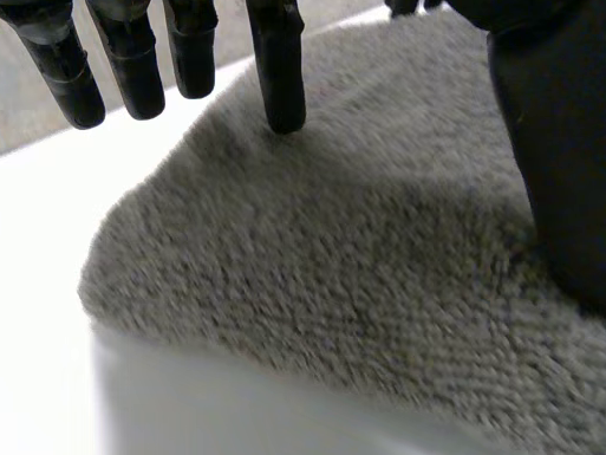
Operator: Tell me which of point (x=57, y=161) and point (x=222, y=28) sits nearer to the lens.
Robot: point (x=57, y=161)
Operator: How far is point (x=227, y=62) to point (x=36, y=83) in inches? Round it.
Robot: about 11 inches
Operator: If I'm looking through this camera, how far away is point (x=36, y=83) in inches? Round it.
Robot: about 23 inches
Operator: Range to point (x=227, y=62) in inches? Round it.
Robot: about 28 inches
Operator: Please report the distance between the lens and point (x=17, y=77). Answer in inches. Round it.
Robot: about 22 inches
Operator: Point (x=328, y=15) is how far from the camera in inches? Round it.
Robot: about 31 inches
